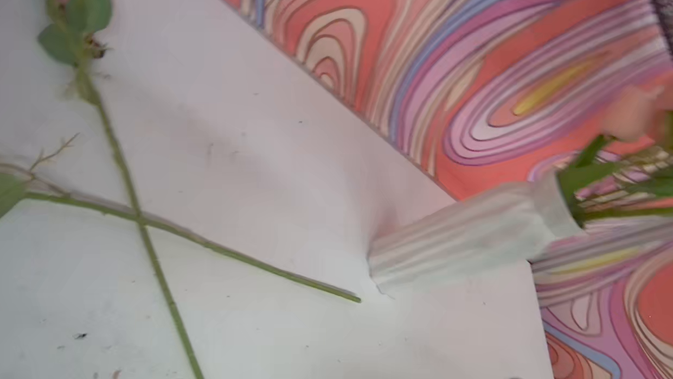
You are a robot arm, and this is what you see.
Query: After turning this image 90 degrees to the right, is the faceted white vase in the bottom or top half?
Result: bottom
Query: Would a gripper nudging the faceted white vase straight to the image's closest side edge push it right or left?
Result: right
